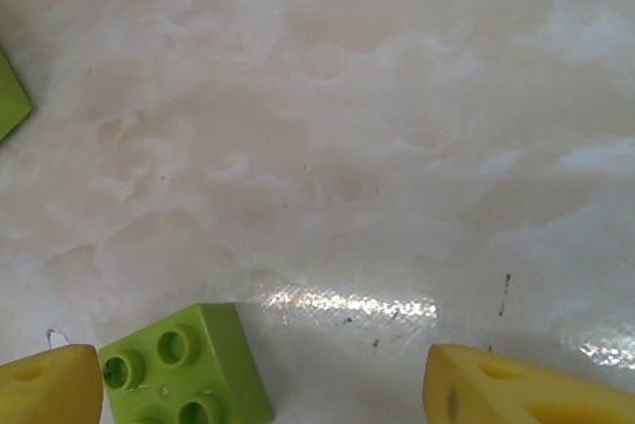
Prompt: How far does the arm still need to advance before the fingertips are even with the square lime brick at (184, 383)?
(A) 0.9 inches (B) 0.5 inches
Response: A

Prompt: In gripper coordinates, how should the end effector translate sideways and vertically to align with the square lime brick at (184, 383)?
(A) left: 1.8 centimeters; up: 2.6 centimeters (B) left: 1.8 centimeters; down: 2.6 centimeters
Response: B

